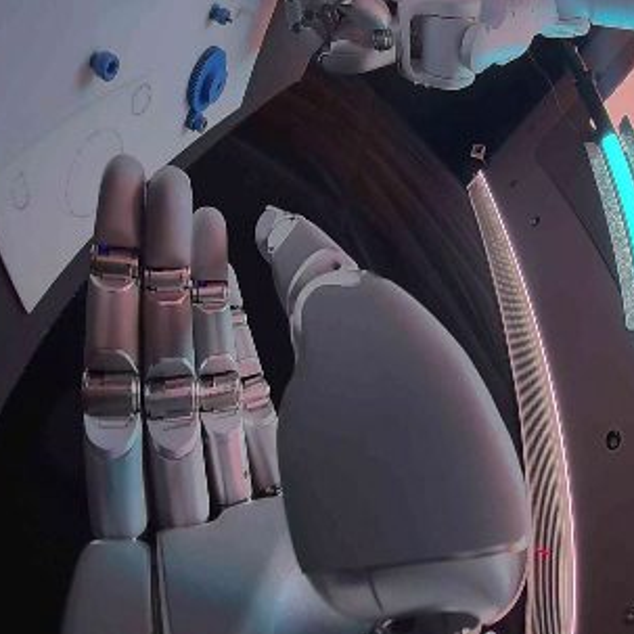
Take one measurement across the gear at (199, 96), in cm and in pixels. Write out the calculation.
True span ≈ 8.0 cm
Opposite edges: (184, 127), (223, 50)
Span in pixels = √((223 - 184)² + (127 - 50)²) = 86 px
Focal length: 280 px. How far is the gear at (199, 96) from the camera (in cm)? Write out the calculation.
Distance from the camera = focal length × true span / span in pixels = 280 × 8.0 / 86 = 26.0 cm
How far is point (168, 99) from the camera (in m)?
0.215
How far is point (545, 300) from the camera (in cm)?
158.8
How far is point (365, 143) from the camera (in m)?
1.457
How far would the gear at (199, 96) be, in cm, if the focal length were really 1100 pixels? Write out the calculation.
Distance from the camera = focal length × true span / span in pixels = 1100 × 8.0 / 86 = 102.3 cm
